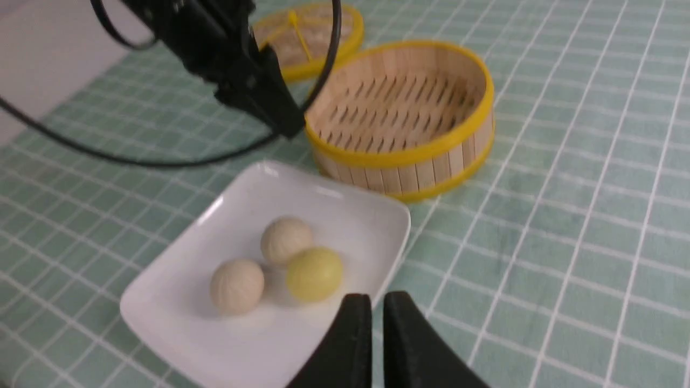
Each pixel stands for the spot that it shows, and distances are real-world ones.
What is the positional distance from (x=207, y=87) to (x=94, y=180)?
0.784 feet

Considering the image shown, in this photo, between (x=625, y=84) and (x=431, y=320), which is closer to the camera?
(x=431, y=320)

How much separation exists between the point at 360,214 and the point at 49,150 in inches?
22.28

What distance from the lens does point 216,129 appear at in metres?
0.73

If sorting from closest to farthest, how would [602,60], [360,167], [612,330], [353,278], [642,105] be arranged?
[612,330] < [353,278] < [360,167] < [642,105] < [602,60]

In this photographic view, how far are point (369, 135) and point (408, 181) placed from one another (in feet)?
0.35

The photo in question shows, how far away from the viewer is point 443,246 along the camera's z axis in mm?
490

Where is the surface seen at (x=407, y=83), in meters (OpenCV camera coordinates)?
(0.071, -0.161, 0.659)

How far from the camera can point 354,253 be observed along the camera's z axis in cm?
50.1

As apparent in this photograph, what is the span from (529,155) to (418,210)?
0.15 meters

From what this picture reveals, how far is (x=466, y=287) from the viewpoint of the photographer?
1.482 feet

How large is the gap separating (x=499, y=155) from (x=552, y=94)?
0.13 m

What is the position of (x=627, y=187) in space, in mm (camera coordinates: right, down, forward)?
(274, -15, 495)

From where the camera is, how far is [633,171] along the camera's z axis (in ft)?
1.67

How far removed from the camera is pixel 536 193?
1.687 feet

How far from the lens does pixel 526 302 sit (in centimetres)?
42.8

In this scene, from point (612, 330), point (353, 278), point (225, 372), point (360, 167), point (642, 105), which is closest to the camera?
point (612, 330)

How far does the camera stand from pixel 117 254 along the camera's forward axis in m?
0.58

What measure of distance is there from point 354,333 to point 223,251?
0.47 meters

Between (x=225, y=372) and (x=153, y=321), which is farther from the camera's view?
(x=153, y=321)

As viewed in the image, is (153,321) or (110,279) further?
(110,279)

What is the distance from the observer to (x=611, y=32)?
695mm

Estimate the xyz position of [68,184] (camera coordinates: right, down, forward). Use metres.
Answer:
(-0.412, -0.027, 0.708)
